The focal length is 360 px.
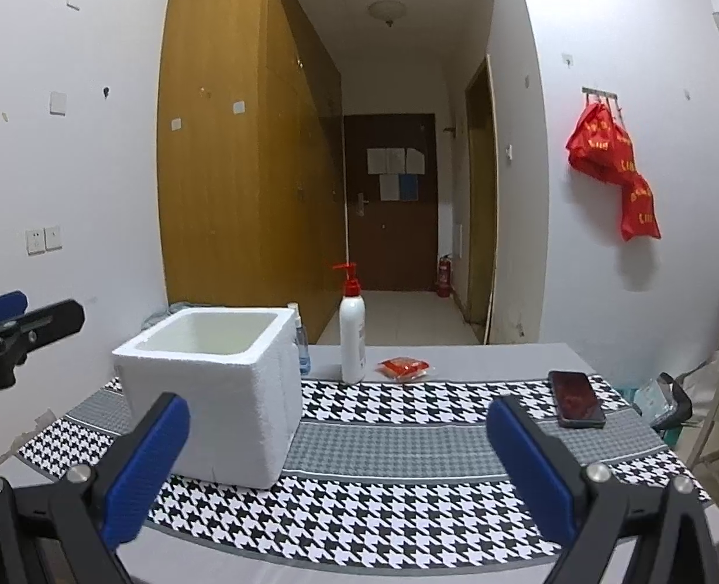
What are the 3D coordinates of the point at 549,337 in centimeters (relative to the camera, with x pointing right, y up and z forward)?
(86.4, -20.3, 145.6)

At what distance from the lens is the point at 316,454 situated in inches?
16.36

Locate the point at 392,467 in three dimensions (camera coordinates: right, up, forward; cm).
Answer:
(4.1, -20.8, 39.0)

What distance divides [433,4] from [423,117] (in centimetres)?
172.1

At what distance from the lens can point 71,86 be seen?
35.01 inches

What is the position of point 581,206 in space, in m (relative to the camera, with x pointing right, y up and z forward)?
(0.960, 0.366, 1.301)

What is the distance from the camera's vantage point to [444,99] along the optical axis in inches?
141.63

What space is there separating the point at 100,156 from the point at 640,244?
245.0cm

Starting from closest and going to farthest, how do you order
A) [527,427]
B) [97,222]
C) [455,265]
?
[527,427] < [97,222] < [455,265]

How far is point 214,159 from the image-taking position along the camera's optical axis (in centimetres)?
153.8

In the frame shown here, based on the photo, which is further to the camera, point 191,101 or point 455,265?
point 455,265

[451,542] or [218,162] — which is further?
[218,162]

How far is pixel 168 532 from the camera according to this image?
0.263m

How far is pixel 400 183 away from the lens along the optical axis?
154.17 inches

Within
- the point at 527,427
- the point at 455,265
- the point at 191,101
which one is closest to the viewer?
the point at 527,427

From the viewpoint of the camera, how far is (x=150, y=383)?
1.039 ft

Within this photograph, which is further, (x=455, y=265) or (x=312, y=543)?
(x=455, y=265)

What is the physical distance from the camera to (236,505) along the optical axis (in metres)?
0.319

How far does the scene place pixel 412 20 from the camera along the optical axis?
228.5cm

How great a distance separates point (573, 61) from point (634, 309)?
1.184m

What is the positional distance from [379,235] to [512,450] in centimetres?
405.6

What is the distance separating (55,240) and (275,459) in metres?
1.257

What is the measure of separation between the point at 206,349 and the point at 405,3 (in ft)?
8.998
